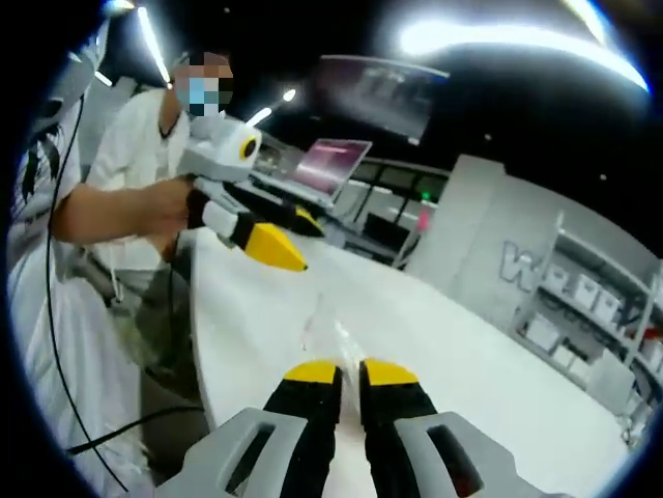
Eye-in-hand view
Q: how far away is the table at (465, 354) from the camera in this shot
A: 30.5 cm
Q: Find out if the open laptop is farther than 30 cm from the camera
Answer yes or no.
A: yes
